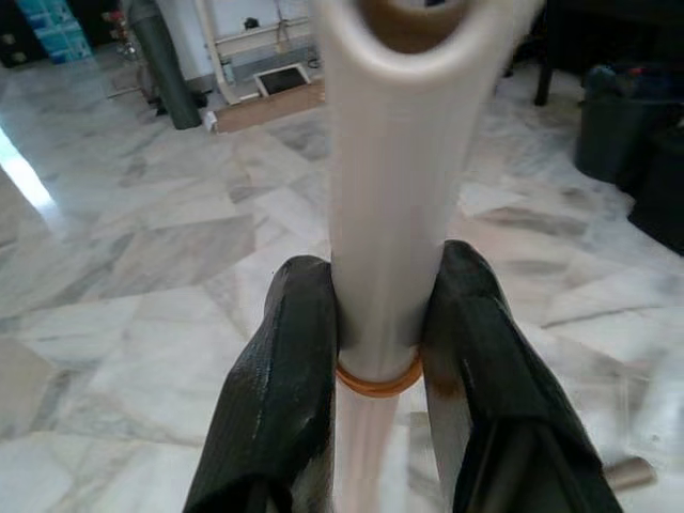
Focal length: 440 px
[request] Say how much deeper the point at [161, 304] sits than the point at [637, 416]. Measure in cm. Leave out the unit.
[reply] 35.1
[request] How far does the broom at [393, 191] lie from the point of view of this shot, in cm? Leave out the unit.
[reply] 6.4
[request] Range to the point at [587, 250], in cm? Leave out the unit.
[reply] 108.9
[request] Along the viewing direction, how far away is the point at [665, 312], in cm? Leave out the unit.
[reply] 92.8
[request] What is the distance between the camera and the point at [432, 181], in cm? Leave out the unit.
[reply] 6.4
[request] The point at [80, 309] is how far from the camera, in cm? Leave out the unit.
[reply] 115.3
